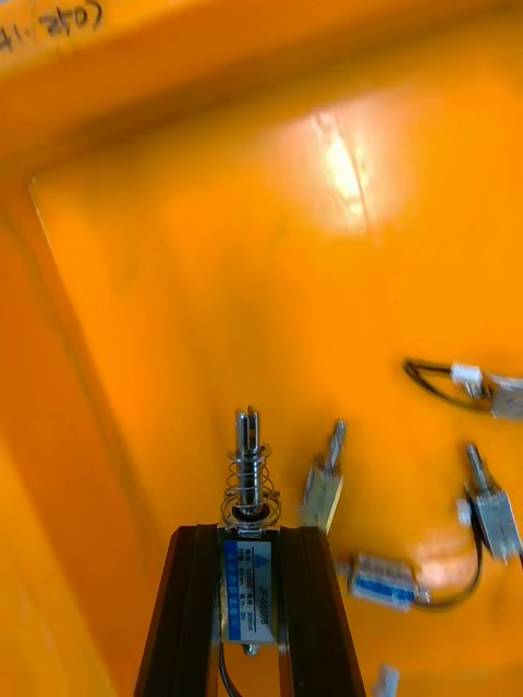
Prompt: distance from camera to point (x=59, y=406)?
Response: The camera depth at point (x=59, y=406) is 6.8in.

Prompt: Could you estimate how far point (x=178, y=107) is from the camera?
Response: Point (x=178, y=107) has a depth from the camera of 6.3in.

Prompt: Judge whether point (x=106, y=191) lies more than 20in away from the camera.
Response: No.

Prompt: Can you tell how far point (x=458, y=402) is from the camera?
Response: The camera is separated from point (x=458, y=402) by 7.4in.

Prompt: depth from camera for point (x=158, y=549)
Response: In this image, the depth of point (x=158, y=549) is roughly 8.5in.

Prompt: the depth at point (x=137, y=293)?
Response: Measured from the camera, point (x=137, y=293) is 7.4in away.

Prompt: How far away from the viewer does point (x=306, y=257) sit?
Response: From where the picture was taken, point (x=306, y=257) is about 7.1in away.

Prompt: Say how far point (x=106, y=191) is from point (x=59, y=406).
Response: As the crow flies, point (x=106, y=191) to point (x=59, y=406) is 3.6in.

